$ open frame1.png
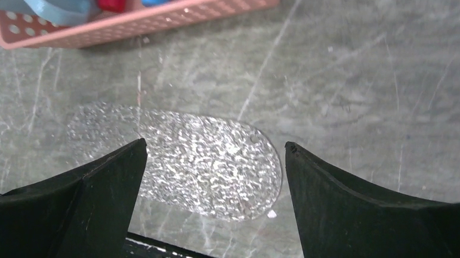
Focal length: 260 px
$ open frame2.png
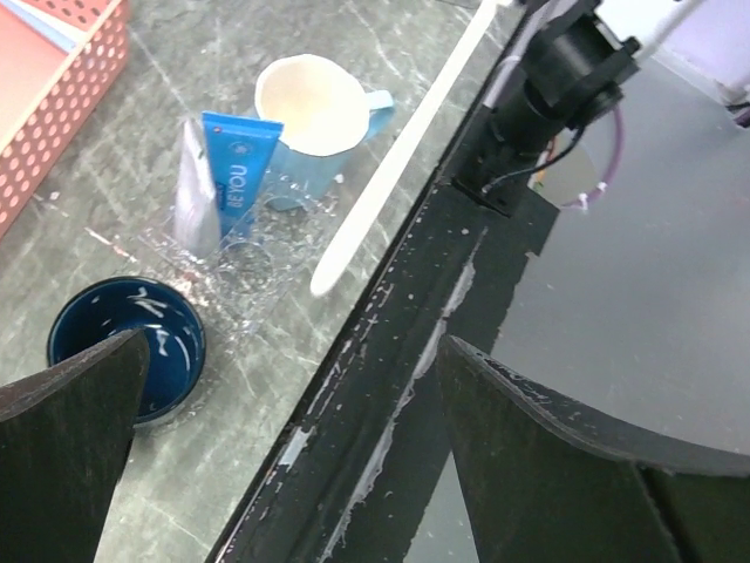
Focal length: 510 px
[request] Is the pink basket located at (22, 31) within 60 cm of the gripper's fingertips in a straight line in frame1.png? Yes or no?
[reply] Yes
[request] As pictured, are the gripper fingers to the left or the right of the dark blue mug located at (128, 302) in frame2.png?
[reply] Right
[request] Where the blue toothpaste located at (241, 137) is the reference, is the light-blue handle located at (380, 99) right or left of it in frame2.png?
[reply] Right
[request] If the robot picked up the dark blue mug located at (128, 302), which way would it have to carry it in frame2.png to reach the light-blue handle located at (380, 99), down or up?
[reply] Up
